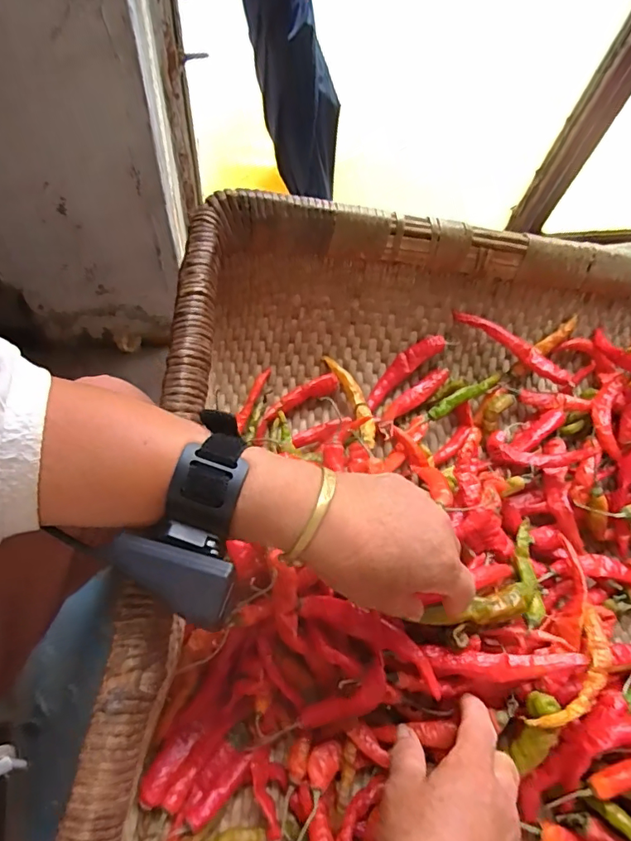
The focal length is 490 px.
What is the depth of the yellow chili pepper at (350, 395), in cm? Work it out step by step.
Edge pixels: (327, 355), (372, 449)
Actual span ≈ 9.3 cm
Span in the image = √((372 - 327)² + (449 - 355)²) = 104 px
Depth = focal length · actual span / span in the image = 490 · 9.3 / 104 = 43.8 cm
